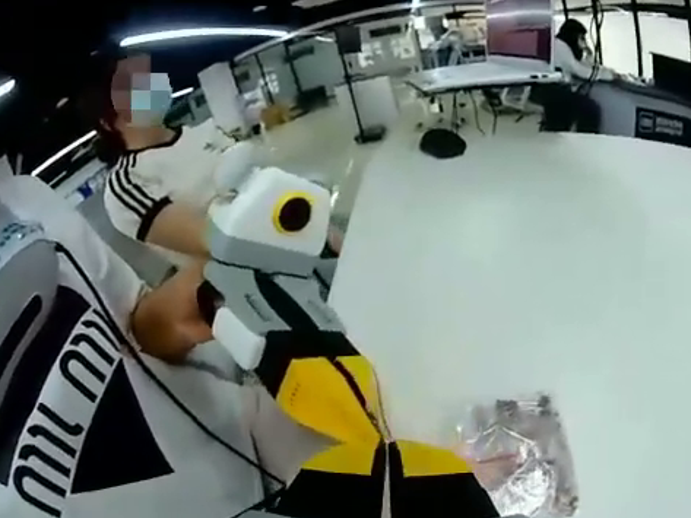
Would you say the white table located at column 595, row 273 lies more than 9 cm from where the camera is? yes
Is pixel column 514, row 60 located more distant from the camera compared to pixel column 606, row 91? no
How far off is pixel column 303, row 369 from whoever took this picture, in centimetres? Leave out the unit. 14.0
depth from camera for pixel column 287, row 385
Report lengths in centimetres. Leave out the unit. 14.1
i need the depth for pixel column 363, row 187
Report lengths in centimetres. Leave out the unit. 47.5
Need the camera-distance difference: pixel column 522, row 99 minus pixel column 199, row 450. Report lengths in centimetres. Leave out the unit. 161.9
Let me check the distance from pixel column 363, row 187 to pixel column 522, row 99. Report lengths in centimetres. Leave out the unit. 218.2
